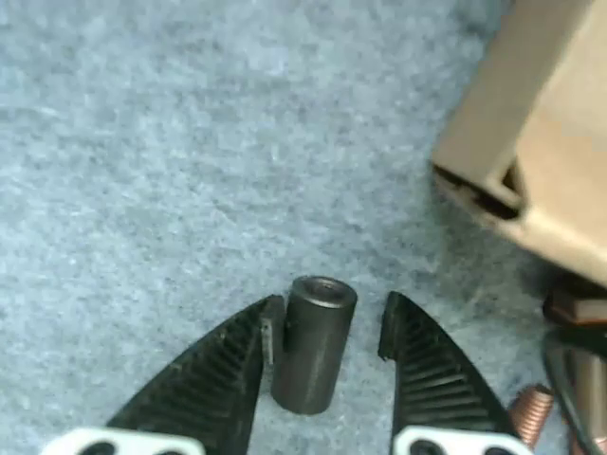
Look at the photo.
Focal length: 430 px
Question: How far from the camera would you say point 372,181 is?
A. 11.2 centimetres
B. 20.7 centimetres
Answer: A.

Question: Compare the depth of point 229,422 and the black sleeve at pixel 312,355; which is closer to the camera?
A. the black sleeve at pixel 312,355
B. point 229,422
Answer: B.

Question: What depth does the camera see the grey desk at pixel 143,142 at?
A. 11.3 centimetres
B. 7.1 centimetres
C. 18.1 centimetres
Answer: A.

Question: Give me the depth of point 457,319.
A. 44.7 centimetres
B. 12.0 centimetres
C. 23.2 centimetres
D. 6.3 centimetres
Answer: B.

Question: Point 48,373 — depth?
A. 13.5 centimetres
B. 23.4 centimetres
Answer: A.

